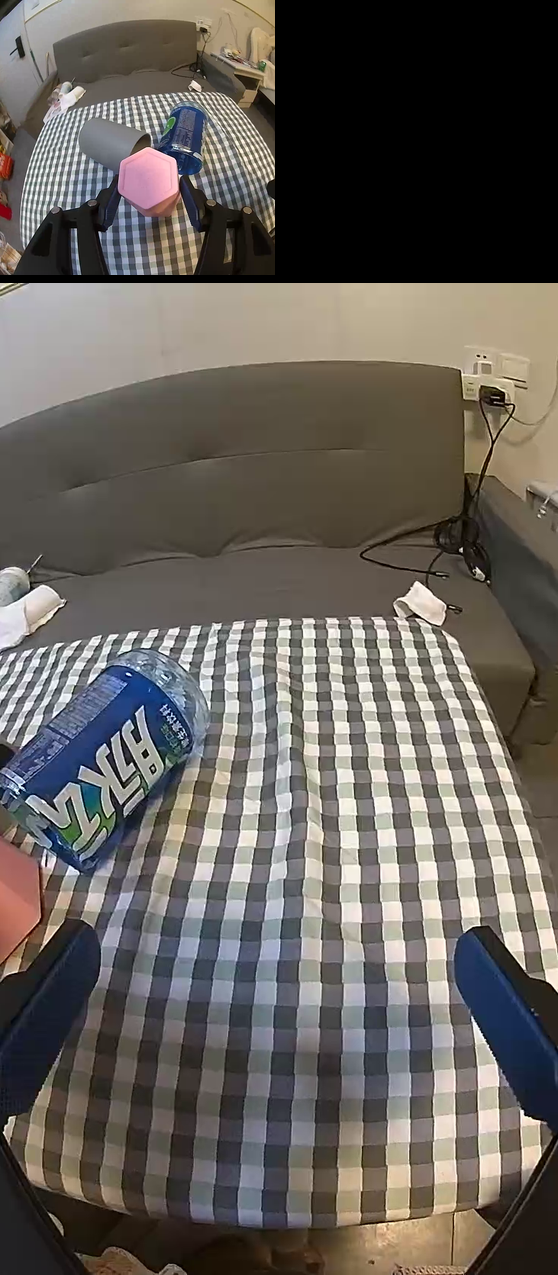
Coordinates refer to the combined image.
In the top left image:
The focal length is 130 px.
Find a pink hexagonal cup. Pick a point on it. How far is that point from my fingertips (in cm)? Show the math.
Where the fingertips would meet: at (151, 178), depth: about 13.1 cm
Pink hexagonal cup: at (148, 181), depth: about 9.6 cm
Ahead = object depth - fingertip depth = 9.6 - 13.1 = -3.5 cm
Right of the fingertips: about -0.2 cm
Down from the fingertips: about -0.7 cm
Total distance = sqrt(ahead^2 + right^2 + down^2) = sqrt((-3.5)^2 + (-0.2)^2 + (-0.7)^2) = 3.6 cm
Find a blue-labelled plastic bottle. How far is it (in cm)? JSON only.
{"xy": [185, 137], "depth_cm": 16.1}
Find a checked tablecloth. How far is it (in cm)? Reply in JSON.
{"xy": [71, 180], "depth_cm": 19.4}
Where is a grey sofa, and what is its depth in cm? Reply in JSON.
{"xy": [130, 55], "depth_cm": 79.1}
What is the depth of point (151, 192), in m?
0.091
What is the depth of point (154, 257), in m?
0.125
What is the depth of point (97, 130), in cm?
17.2
